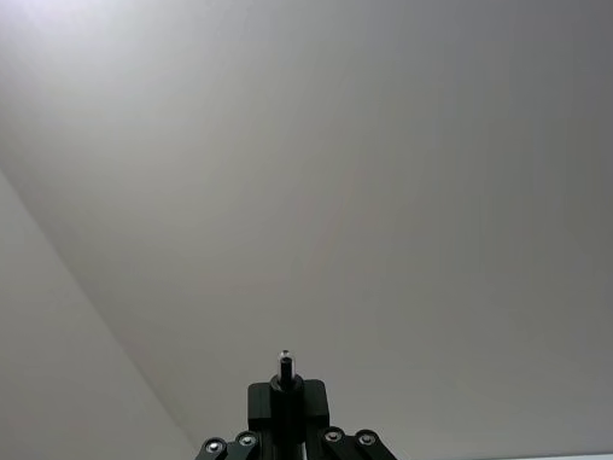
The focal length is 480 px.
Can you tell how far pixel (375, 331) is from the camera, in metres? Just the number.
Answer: 0.62
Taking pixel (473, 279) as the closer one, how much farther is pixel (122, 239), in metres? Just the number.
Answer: 0.25
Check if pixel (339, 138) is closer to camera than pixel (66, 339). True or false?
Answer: True
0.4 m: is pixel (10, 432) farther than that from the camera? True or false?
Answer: True
